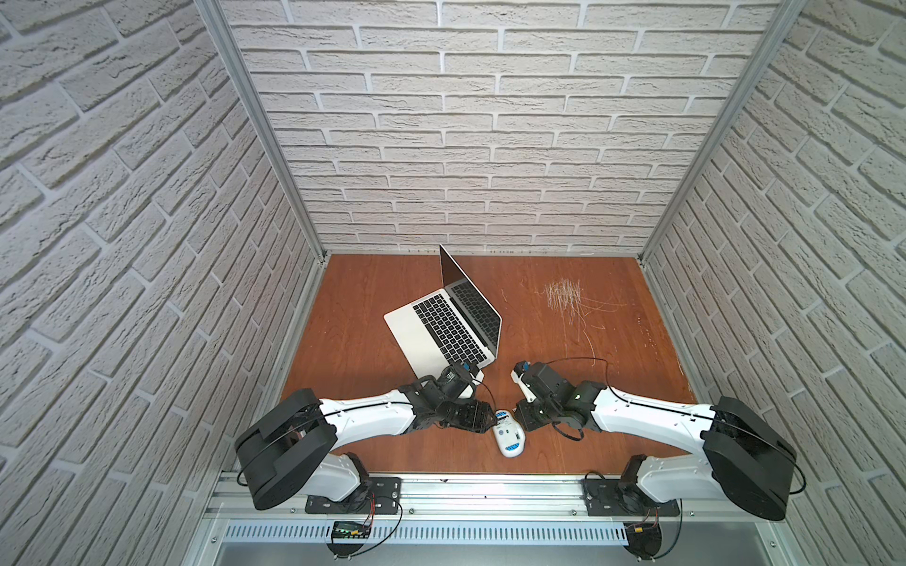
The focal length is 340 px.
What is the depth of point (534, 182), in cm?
104.8
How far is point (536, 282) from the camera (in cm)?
115.9
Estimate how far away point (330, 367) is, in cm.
95.5
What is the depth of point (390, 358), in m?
0.981
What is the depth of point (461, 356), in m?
0.967
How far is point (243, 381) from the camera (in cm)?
85.2
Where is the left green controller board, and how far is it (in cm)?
(342, 530), 73.7 cm
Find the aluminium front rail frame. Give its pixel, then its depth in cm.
(339, 521), 73.3 cm
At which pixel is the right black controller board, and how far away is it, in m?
(642, 537), 0.725 m
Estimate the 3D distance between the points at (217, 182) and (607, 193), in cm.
104.5
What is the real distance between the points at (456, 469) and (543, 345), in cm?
41.3
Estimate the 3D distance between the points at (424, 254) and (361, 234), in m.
0.235
